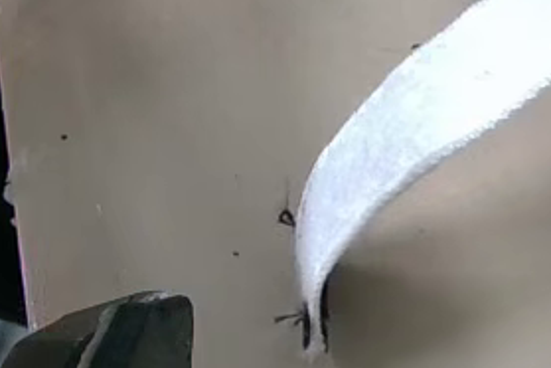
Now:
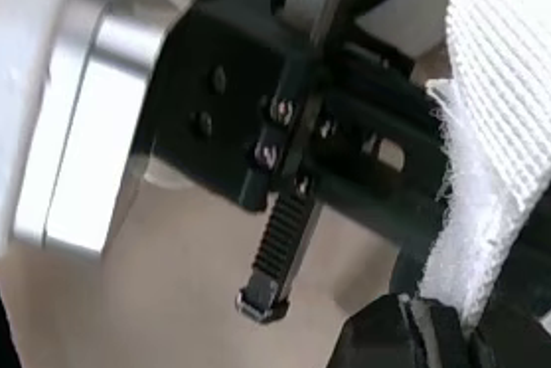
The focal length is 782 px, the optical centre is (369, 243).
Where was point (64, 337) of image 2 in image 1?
[40, 27]
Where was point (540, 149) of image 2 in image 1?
moved
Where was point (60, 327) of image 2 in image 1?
[38, 16]
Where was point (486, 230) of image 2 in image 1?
moved
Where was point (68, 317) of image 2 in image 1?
[51, 5]
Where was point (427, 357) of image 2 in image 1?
on the gripper
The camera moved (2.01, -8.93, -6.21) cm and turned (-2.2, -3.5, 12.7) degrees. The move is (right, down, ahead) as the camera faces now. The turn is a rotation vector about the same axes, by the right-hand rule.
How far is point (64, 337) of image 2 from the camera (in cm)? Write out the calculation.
Same point in image 1: (40, 27)
Lens distortion: small
Corrected for the turn = (40, 27) rotated by (2.2, 3.5, -12.7) degrees = (50, 72)
Parallax in y = 72 - 337 = -265 px
Pixels from centre = 72 - 243 = -171 px
Depth = (focal length · move down - pixels from centre · move ahead) / parallax = (782 · (-8.93) - (-171) · (-6.21)) / (-265) = (-6983.26 - 1061.91) / (-265) = -8045.17 / (-265) = 30.4 cm
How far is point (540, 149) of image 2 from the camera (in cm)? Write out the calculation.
Same point in image 1: it moved, so can't triangulate
Depth by eye ≈ 7.6 cm
